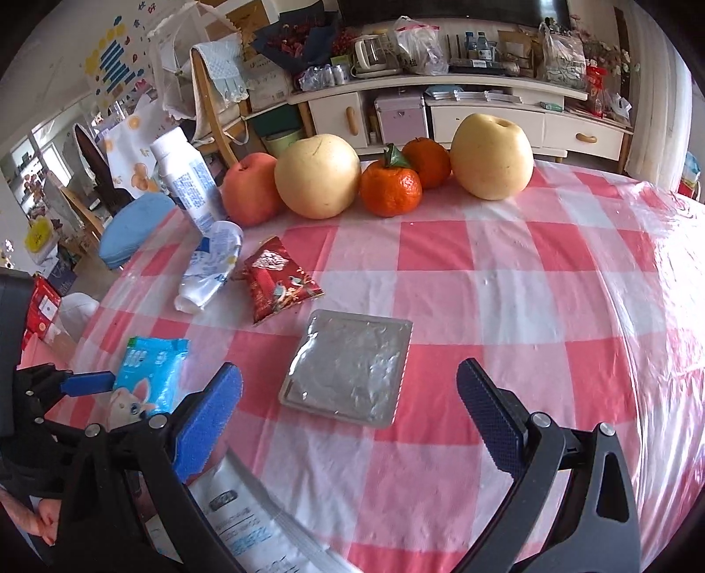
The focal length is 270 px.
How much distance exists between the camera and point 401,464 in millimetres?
110

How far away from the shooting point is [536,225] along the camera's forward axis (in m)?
0.19

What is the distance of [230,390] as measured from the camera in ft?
0.32

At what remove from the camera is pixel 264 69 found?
1.05 metres

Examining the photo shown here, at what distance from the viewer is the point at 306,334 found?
0.16 metres

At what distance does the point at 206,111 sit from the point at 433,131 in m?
1.06

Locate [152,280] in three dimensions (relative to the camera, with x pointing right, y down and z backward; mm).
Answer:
(-245, -8, -272)

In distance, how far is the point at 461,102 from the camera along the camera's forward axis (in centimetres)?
91.1

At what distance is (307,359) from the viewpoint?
0.475 feet

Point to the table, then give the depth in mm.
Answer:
(551, 281), 151 mm

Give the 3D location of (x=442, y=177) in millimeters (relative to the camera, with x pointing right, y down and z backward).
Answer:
(90, -105, -233)

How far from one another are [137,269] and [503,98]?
1433 mm

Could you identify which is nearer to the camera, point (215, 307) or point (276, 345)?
point (276, 345)

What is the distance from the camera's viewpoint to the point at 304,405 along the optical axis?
13.0 centimetres

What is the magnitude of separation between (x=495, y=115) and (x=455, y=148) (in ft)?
3.61

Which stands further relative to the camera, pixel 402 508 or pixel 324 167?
pixel 324 167

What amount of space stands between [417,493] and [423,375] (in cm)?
6.5

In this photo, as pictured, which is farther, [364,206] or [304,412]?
[364,206]

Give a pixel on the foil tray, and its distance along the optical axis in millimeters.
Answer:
(347, 368), 139 millimeters
